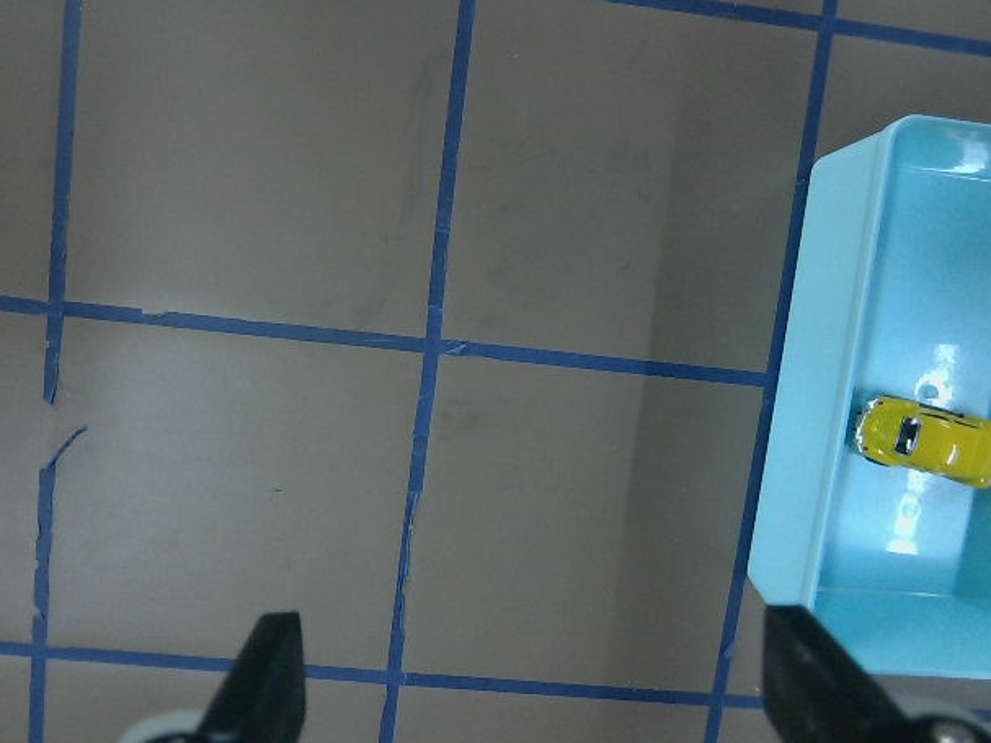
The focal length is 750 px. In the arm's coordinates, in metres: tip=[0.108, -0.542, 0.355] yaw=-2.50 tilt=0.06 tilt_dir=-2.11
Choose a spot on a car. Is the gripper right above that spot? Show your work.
Car: at (898, 431)
Going straight down, the gripper lands at: (463, 399)
Offset right in the image ≈ 0.290 m
Offset up in the image ≈ -0.024 m
Image right, in the arm's axes = (cos(yaw), sin(yaw)) = (cos(-2.50), sin(-2.50)) = (-0.801, -0.598)
Image up, in the arm's axes = (-sin(yaw), cos(yaw)) = (0.598, -0.801)
Move = offset right × image right + offset up × image up = 0.290 × (-0.801, -0.598) + (-0.024) × (0.598, -0.801) = (-0.247, -0.154) m
Target = tip + move = (0.108, -0.542) + (-0.247, -0.154) = (-0.139, -0.696) m
Length of the move = √((-0.247)² + (-0.154)²) = 0.291 m
Lined up (within 0.02 m)? 0.291 ≥ 0.02, so no
